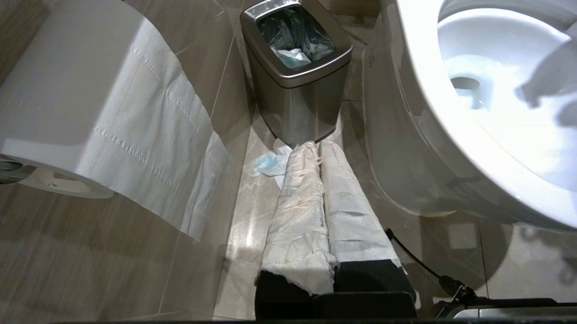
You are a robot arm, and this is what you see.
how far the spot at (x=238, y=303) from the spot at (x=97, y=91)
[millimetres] approx. 627 mm
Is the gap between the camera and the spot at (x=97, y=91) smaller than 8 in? yes
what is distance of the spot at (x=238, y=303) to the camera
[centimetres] approx. 66.5 cm
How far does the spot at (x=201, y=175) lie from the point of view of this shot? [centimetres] approx. 27.5 cm
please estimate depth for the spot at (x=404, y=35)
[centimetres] approx. 42.2 cm
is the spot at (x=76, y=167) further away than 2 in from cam yes
